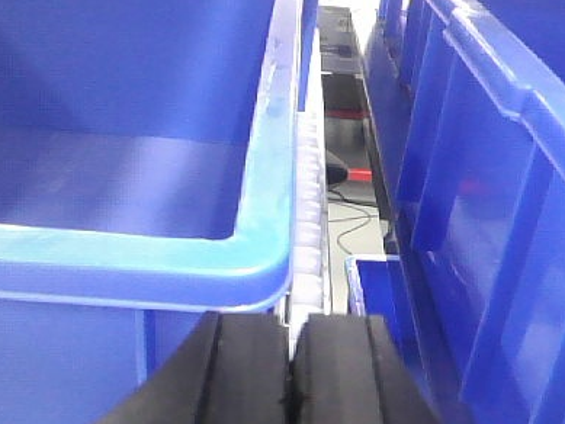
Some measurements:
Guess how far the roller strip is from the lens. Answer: 596 millimeters
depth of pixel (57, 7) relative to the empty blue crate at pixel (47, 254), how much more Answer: 403 millimeters
